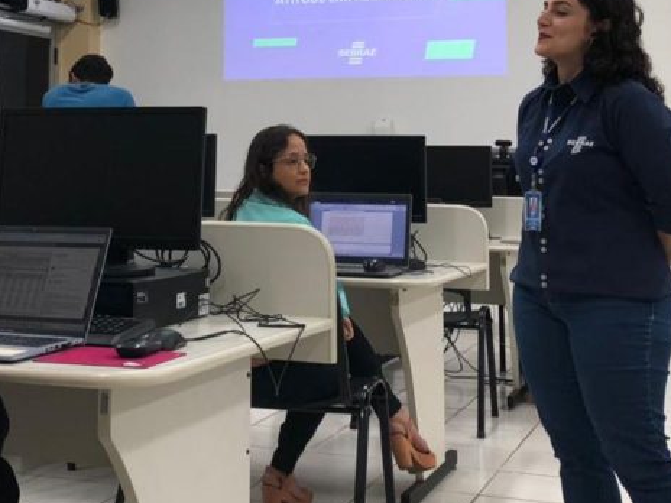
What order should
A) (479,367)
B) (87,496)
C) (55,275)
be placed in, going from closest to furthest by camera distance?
1. (55,275)
2. (87,496)
3. (479,367)

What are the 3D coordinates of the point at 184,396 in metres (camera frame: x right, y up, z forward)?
(-0.28, -0.27, 1.75)

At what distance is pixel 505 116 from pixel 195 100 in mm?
2332

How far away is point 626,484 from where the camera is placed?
186 cm

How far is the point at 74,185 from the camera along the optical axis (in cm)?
213

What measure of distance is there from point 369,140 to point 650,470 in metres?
2.06

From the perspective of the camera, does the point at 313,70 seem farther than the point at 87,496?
Yes

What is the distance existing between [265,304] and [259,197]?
73 cm

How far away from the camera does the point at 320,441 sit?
151 inches

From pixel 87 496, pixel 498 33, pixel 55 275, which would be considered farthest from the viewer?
pixel 498 33

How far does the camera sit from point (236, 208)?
294 centimetres

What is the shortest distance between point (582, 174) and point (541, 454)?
210cm

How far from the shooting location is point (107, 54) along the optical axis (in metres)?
7.46

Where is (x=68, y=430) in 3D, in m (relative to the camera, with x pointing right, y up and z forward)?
(-0.56, -0.37, 1.97)

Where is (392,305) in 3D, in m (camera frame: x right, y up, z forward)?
(0.17, -0.17, 2.96)

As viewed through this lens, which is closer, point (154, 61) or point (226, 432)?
point (226, 432)

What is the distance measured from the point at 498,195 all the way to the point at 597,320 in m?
3.09

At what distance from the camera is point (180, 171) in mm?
2095

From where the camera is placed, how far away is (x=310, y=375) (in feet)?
8.45

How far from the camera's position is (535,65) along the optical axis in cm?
643

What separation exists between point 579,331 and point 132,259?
3.29 feet

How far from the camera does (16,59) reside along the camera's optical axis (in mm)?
7089

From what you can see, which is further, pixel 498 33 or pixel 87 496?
pixel 498 33
